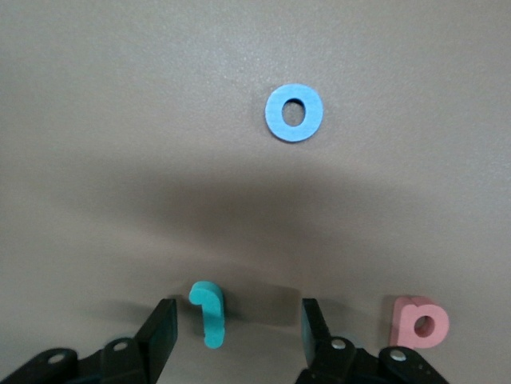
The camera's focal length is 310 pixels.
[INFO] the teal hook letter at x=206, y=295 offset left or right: 1.5 centimeters to the left
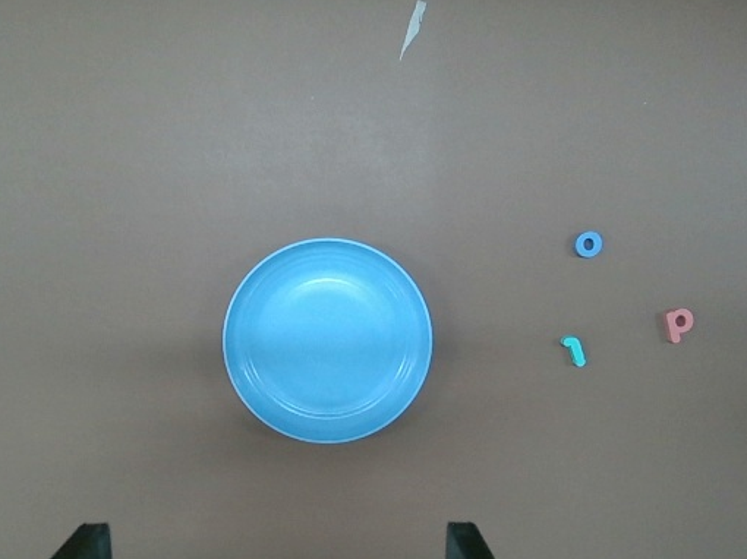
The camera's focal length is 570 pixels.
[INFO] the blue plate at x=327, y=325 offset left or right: 2.0 centimeters to the right
